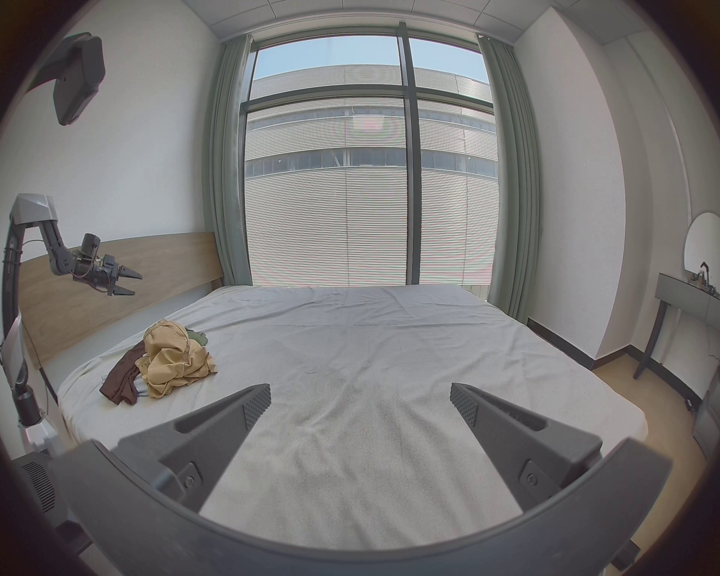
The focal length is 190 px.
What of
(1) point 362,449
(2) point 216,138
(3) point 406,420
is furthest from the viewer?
(2) point 216,138

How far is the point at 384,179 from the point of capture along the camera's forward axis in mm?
1425

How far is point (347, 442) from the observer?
31.9 centimetres

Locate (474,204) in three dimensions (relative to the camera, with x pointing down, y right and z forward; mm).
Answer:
(-682, 931, 1359)

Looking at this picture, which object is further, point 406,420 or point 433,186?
point 433,186

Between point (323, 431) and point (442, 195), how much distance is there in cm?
161.1

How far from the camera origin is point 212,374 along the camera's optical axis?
48.8 centimetres

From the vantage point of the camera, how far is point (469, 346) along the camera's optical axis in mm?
621

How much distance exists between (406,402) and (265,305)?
939mm

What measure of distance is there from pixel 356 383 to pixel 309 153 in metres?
1.667

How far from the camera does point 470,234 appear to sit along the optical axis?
55.82 inches

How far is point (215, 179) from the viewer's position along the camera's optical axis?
1201 mm

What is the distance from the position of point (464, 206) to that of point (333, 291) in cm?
122.4

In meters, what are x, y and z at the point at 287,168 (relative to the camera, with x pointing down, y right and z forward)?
(-0.986, -0.593, 1.396)

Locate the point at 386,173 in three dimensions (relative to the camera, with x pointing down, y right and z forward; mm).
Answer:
(-917, 216, 1413)

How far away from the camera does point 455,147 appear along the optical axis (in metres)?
1.264

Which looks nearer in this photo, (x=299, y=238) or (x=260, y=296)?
(x=260, y=296)

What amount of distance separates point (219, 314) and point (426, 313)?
109.3cm

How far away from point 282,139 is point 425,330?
1794 mm

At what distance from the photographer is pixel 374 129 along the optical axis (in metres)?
1.318

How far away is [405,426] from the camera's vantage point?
0.346 m

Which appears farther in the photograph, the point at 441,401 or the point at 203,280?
the point at 203,280

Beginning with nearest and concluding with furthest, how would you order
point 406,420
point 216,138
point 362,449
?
1. point 362,449
2. point 406,420
3. point 216,138
